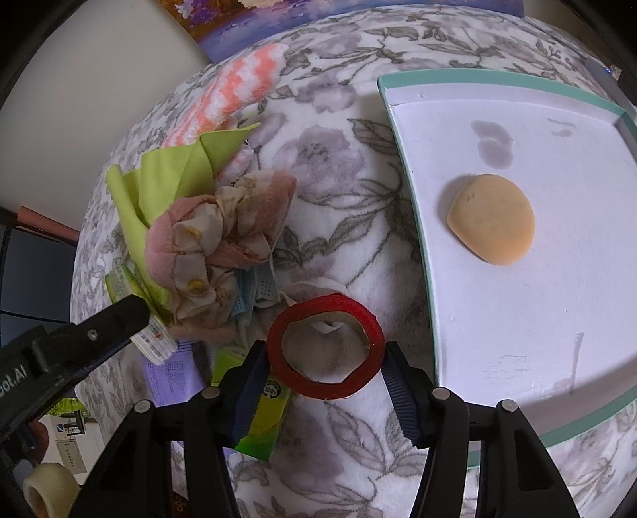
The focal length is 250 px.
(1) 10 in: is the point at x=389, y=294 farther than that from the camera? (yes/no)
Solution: No.
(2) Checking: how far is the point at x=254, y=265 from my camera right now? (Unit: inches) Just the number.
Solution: 5.1
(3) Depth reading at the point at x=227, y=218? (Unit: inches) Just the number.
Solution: 4.0
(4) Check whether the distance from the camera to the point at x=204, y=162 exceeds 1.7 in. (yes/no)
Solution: Yes.
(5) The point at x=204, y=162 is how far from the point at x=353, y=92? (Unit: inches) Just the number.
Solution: 5.6
